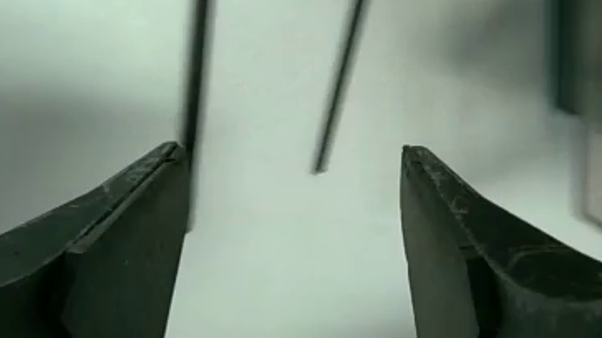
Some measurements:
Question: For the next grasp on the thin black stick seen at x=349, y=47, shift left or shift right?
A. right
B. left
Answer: A

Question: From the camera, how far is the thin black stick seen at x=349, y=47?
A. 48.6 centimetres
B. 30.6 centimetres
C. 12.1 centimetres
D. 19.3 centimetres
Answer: B

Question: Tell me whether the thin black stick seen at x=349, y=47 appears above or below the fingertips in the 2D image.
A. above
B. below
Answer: A

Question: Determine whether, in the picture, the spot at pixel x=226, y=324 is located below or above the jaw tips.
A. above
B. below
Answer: B

